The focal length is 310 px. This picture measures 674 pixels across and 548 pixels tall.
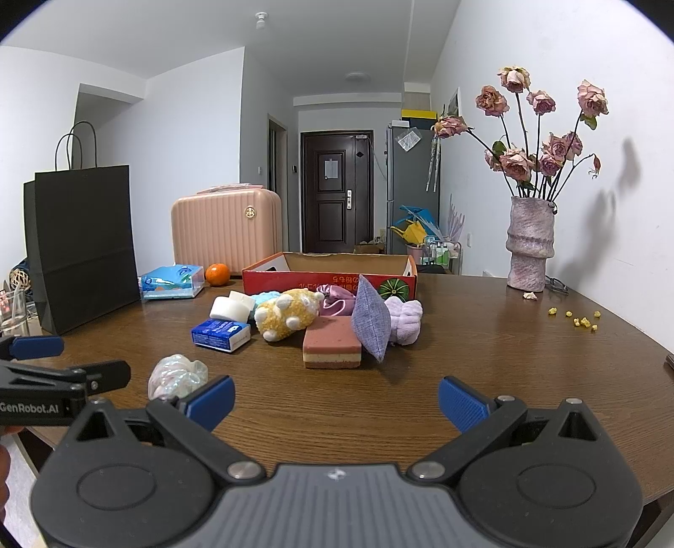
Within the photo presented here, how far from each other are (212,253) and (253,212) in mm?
166

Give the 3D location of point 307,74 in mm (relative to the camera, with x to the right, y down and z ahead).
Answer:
(-400, -2999, 3290)

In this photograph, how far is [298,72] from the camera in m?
3.219

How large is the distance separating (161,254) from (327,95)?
3363 millimetres

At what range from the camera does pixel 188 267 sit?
27.42 inches

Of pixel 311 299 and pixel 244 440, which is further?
pixel 311 299

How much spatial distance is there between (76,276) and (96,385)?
527 millimetres

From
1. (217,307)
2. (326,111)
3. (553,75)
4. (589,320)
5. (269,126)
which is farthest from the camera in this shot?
(326,111)

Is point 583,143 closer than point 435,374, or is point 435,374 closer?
point 435,374

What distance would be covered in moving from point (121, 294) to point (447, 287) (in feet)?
2.548

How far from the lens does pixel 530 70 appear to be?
81.0 centimetres

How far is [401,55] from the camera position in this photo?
8.627 ft

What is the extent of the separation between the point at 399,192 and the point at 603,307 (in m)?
2.778

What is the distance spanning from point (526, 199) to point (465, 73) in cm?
178.7

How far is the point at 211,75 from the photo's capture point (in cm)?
246.5

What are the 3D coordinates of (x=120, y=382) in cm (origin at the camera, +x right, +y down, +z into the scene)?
(-14.0, 5.0, 16.2)

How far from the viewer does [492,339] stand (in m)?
0.452

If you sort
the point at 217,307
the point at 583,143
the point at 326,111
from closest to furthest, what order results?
the point at 217,307
the point at 583,143
the point at 326,111

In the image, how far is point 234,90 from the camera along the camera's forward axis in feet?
8.243

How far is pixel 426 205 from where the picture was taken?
10.218ft

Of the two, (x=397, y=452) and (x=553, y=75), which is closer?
(x=397, y=452)

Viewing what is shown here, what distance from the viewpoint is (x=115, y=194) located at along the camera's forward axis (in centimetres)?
54.3

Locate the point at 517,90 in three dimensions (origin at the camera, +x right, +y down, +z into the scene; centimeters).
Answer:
(40.6, -48.3, 49.6)
